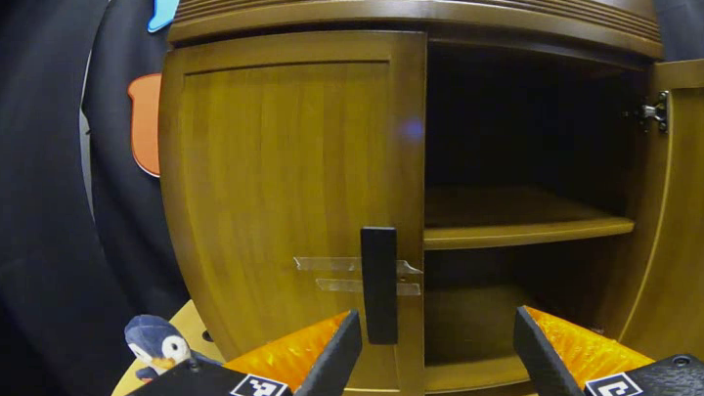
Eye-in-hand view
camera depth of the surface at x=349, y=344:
13 cm
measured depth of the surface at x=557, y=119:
42 cm
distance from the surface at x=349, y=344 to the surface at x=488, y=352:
41 cm
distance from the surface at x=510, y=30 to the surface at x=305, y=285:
33 cm
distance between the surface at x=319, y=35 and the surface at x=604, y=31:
27 cm
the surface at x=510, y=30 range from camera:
21 cm
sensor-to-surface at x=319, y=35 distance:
23 cm
